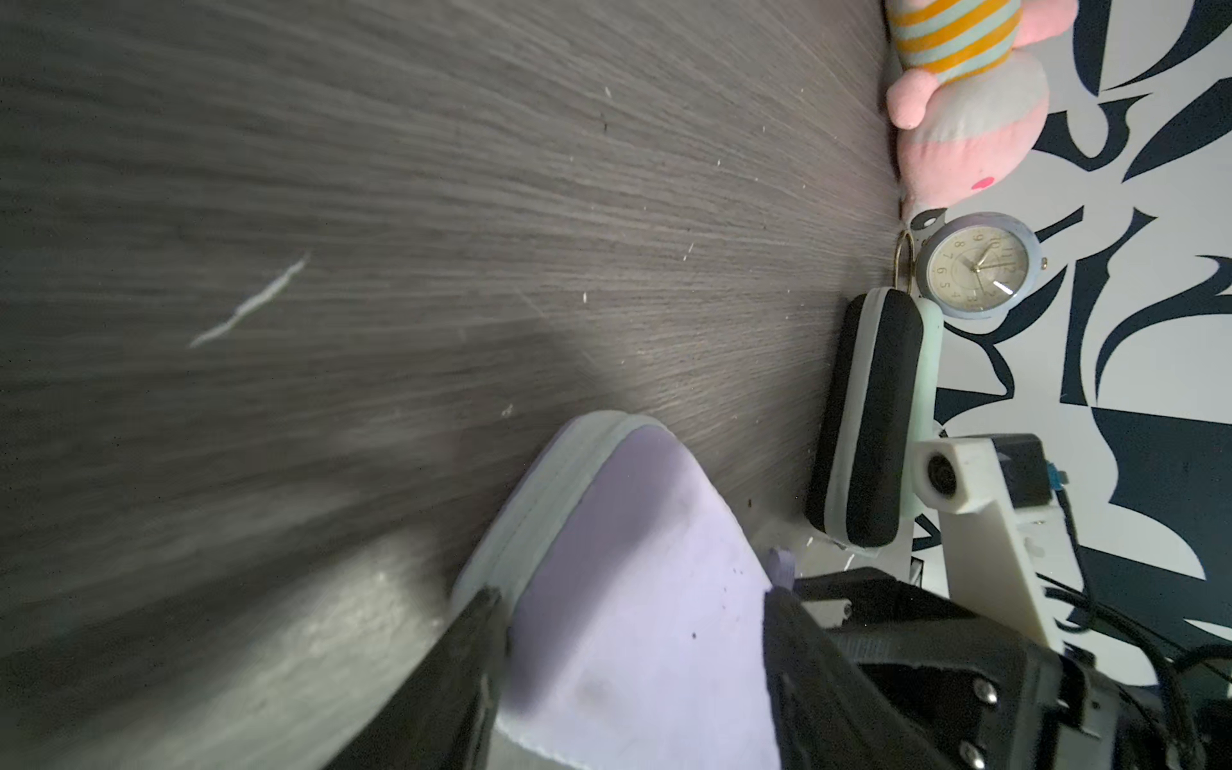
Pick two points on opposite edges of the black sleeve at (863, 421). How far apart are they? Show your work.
Actual span: about 16.3 cm
Edges: (848, 541), (880, 290)
Span in the image = sqrt((880 - 848)^2 + (541 - 290)^2) = 253 px
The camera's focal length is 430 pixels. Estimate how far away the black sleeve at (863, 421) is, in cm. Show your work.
Depth = focal length * actual span / span in the image = 430 * 16.3 / 253 = 27.7 cm
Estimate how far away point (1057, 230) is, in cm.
53.4
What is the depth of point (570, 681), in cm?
9.0
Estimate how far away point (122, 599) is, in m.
0.073
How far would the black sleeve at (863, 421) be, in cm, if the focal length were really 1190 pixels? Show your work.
Depth = focal length * actual span / span in the image = 1190 * 16.3 / 253 = 76.7 cm
